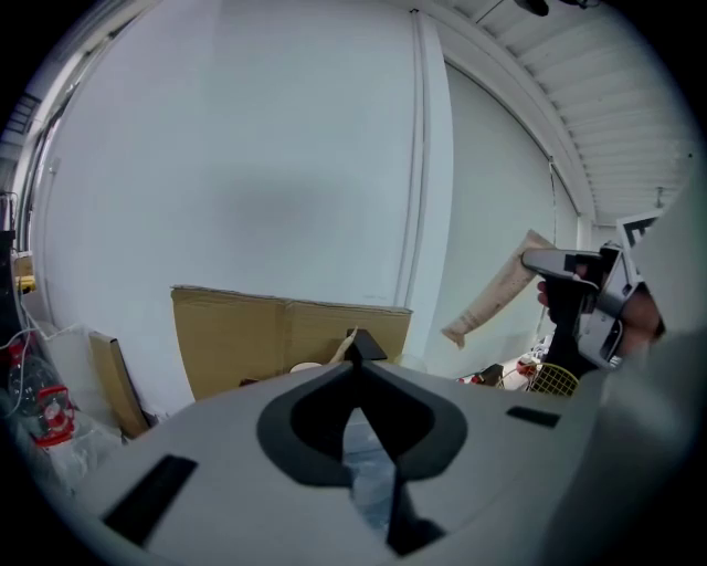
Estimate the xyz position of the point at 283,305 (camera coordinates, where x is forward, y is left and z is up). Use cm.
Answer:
(34.9, 15.7, -5.2)

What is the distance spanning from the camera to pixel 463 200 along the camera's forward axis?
643 millimetres

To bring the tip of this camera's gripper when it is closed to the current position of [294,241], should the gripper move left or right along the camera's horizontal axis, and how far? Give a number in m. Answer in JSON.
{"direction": "left", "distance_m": 0.144}

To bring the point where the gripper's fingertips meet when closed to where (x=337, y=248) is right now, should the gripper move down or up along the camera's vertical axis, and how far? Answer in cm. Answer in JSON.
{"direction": "up", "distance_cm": 13.4}

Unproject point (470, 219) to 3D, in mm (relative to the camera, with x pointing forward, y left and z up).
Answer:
(669, -547, 297)

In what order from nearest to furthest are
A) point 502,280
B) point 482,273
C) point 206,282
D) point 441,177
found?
point 502,280 → point 206,282 → point 441,177 → point 482,273

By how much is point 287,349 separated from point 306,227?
289 mm

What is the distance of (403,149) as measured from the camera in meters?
0.387

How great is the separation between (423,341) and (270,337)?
0.416 metres

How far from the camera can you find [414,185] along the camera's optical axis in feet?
1.328

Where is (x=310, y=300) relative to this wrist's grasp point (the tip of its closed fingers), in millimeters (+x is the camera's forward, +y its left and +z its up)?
(276, 111, 11)

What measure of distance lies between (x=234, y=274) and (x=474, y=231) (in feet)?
3.126

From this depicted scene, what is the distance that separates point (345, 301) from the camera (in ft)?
1.336

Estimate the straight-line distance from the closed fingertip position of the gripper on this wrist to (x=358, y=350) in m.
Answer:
0.156

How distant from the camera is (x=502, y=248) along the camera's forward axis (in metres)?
0.763

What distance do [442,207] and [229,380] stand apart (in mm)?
743

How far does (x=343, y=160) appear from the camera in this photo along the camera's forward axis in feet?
1.163

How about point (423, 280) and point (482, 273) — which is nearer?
point (423, 280)

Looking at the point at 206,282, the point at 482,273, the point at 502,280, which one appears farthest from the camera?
the point at 482,273

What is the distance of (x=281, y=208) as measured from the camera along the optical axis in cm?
34.0

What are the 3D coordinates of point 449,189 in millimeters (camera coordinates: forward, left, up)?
(407, -273, 268)

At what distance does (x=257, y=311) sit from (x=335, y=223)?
26.6 centimetres

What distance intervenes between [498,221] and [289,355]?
3.762 ft

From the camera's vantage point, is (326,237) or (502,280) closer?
(502,280)

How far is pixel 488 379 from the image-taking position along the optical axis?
2.393 feet

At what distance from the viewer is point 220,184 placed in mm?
292
